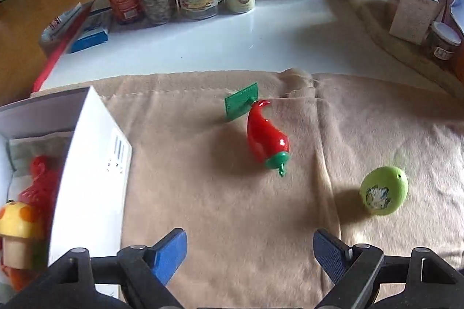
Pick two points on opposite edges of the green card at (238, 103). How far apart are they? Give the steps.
Actual size: about 4.6 cm
Opposite edges: (224, 111), (258, 94)
Apparent size = sqrt((258 - 224)^2 + (111 - 94)^2) = 38 px
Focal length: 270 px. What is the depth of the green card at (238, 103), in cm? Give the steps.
Distance = focal length * actual size / apparent size = 270 * 4.6 / 38 = 32.7 cm
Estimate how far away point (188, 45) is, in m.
0.403
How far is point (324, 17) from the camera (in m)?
0.441
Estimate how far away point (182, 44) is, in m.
0.404
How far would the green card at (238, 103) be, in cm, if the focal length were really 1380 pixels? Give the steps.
Distance = focal length * actual size / apparent size = 1380 * 4.6 / 38 = 167.1 cm
